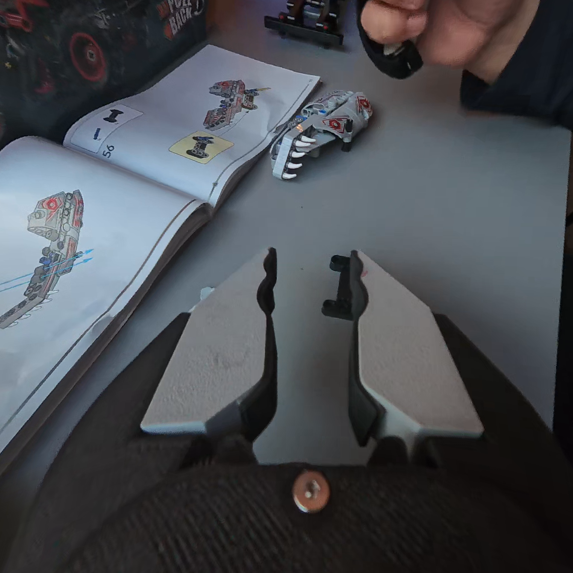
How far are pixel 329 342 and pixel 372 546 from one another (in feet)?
0.425

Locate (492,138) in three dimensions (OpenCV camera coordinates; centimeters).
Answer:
(19.3, -13.7, 26.1)

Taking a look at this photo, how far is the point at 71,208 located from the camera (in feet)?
0.629

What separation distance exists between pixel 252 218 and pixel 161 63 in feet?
0.653

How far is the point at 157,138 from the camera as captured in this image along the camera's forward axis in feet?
0.756

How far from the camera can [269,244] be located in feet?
0.669

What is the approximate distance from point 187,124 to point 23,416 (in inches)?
8.51

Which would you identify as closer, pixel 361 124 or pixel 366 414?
pixel 366 414

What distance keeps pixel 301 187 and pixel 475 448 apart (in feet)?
0.668

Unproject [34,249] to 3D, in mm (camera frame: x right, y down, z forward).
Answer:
(-141, -21, 187)

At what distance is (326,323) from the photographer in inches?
7.01

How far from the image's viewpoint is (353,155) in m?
0.246

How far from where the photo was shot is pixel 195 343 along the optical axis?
0.086 metres

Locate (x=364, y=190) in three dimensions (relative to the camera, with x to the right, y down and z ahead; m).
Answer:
(0.062, -0.075, 0.228)

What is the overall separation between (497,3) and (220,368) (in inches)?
10.16

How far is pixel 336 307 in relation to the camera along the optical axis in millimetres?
177

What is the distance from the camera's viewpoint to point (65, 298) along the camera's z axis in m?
0.173

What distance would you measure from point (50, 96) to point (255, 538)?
286 millimetres

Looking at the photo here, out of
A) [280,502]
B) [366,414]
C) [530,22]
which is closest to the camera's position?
[280,502]

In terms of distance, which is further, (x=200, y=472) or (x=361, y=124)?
(x=361, y=124)

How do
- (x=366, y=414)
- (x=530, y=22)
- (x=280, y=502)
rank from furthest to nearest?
(x=530, y=22) > (x=366, y=414) > (x=280, y=502)

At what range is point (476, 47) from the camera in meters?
0.195
